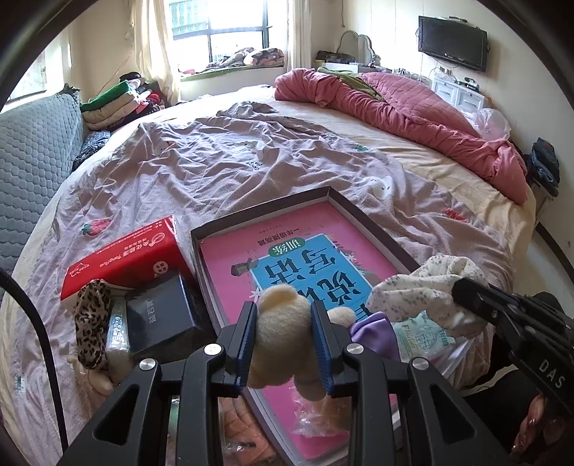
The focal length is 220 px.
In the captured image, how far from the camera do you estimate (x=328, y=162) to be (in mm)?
470

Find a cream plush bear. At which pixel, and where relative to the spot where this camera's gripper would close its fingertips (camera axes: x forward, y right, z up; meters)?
(280, 323), offset (-0.023, -0.002, -0.002)

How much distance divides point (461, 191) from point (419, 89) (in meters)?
0.712

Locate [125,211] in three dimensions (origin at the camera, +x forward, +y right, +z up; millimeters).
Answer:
(370, -336, 83)

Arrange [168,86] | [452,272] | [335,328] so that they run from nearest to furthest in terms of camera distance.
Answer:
[335,328], [452,272], [168,86]

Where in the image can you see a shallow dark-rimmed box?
(368, 221)

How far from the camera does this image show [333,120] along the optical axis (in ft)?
2.361

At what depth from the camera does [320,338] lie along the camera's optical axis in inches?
3.50

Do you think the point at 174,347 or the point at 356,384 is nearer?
the point at 356,384

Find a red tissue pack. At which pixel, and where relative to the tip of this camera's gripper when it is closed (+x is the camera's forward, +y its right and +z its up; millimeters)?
[121, 257], offset (59, -175, 28)

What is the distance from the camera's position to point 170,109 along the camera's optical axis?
1.170 meters

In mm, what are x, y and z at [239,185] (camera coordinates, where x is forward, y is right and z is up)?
(392, -84, 121)

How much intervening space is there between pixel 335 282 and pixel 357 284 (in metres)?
0.028

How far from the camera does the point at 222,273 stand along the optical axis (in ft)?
0.855

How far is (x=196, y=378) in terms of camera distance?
0.062m

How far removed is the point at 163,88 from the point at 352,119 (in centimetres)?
218.4

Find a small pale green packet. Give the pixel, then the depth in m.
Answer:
(423, 332), 0.174 m

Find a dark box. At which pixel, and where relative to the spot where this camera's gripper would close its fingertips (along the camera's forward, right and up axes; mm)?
(161, 315), offset (37, -109, -23)

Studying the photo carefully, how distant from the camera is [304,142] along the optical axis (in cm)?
53.4

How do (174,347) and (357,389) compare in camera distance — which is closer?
(357,389)

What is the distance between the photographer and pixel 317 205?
0.343 metres

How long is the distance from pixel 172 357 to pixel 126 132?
140.4 cm

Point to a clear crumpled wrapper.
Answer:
[312, 419]
